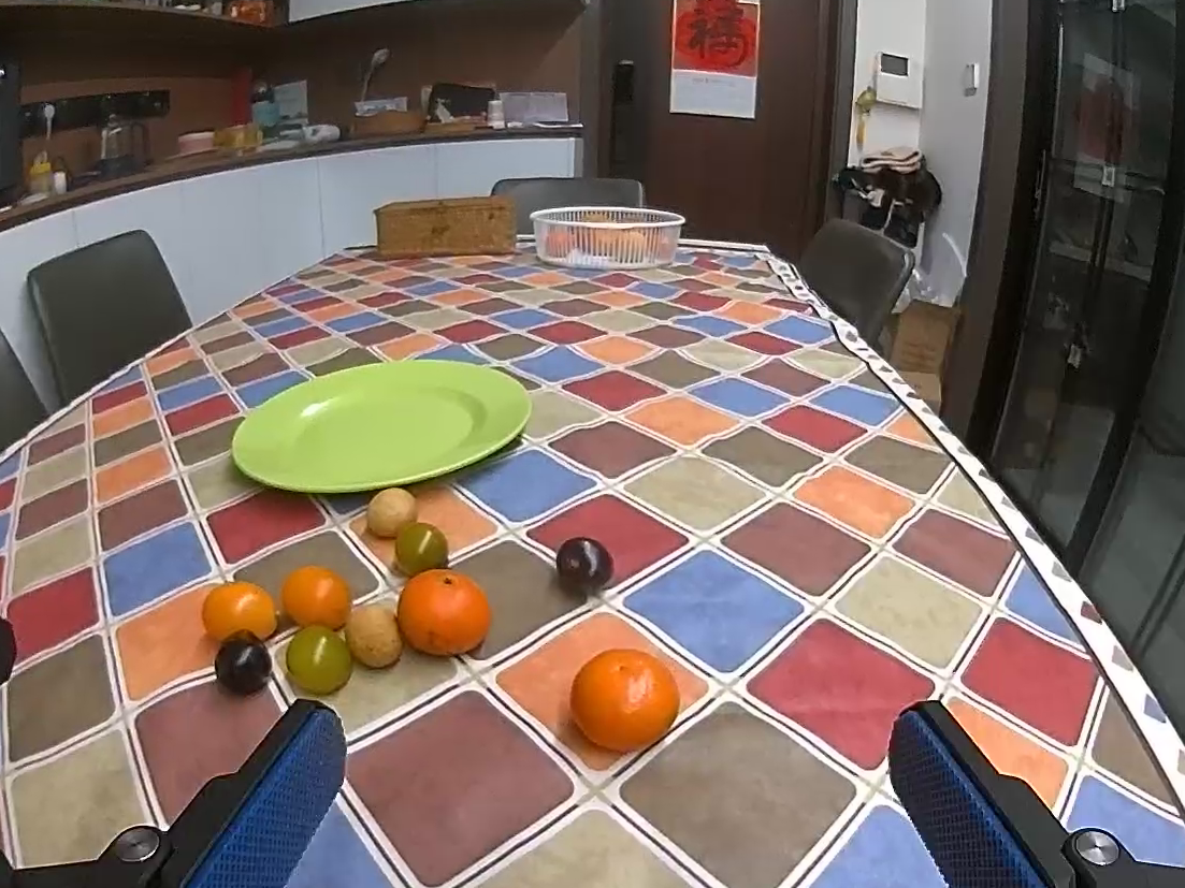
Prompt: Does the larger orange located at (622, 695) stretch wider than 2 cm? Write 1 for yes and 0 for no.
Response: 1

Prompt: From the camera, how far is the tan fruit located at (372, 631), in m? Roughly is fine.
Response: 0.26 m.

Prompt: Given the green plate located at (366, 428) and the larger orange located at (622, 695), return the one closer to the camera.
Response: The larger orange.

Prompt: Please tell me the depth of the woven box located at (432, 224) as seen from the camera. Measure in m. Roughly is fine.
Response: 1.07 m.

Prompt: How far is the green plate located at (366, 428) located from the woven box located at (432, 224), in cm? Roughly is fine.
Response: 76 cm.

